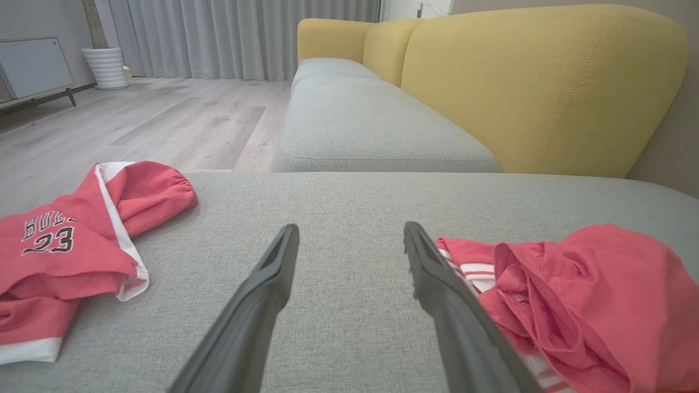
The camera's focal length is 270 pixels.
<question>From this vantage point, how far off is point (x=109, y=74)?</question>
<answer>Close to 249.8 cm.</answer>
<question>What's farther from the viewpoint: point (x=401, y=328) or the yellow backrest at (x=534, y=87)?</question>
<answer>The yellow backrest at (x=534, y=87) is the farther one.</answer>
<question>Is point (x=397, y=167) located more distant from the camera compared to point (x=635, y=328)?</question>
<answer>Yep.</answer>
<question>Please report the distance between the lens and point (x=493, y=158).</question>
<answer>Point (x=493, y=158) sits about 68.5 cm away.</answer>
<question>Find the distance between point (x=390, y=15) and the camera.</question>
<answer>I'd estimate 267.3 cm.</answer>
